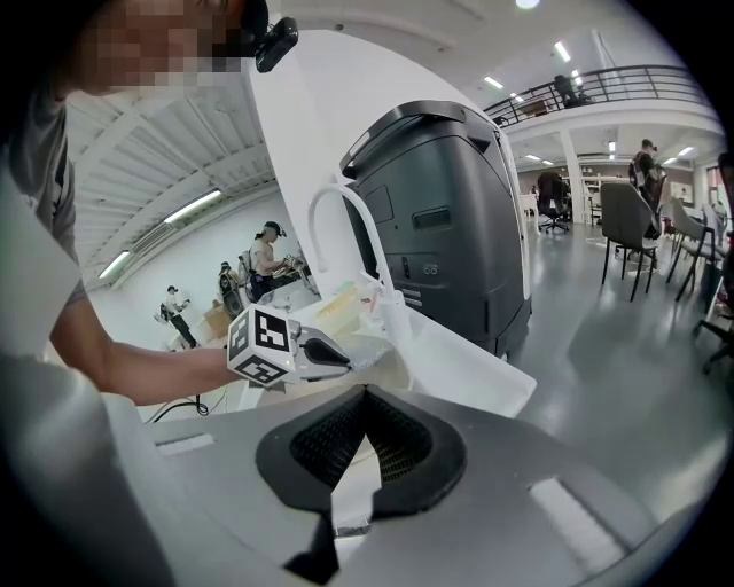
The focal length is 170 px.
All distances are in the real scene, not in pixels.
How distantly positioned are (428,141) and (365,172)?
0.986 ft

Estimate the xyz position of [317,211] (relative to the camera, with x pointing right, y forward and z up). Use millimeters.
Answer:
(-220, 685, 371)

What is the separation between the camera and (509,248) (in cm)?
48.4

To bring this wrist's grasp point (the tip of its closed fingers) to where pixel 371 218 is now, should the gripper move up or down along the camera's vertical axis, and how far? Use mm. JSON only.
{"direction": "up", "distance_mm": 183}

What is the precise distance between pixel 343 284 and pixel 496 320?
0.59 m

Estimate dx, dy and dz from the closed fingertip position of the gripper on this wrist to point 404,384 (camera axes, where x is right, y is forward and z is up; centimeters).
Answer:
(6.5, 15.2, -8.7)

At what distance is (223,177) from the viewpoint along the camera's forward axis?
209.1 centimetres

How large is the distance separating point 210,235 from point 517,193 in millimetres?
4761

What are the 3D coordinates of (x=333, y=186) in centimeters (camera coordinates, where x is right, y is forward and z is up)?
(-6.3, 27.7, 20.0)

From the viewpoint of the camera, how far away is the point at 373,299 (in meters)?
0.45

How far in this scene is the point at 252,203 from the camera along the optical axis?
3.06 metres

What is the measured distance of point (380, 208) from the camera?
2.025 feet

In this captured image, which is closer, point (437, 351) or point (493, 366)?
point (493, 366)

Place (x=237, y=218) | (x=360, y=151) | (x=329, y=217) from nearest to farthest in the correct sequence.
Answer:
1. (x=360, y=151)
2. (x=329, y=217)
3. (x=237, y=218)

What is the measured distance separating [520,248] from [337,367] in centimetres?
75.4

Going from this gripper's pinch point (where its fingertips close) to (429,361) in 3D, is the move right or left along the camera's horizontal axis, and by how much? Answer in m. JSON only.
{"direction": "right", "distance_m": 0.121}

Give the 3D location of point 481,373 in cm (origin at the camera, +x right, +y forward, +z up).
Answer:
(17.6, 23.0, -11.8)

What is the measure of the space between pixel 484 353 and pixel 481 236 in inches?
13.21

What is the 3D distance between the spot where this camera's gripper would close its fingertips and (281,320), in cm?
16.9

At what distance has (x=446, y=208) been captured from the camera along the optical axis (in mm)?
421

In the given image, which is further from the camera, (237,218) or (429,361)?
(237,218)

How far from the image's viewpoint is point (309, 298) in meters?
1.08

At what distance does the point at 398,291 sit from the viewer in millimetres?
351

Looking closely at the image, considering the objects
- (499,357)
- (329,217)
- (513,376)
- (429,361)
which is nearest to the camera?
(513,376)

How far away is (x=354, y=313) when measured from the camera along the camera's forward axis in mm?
562

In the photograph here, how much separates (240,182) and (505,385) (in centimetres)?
424.4

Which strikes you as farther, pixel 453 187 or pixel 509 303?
pixel 509 303
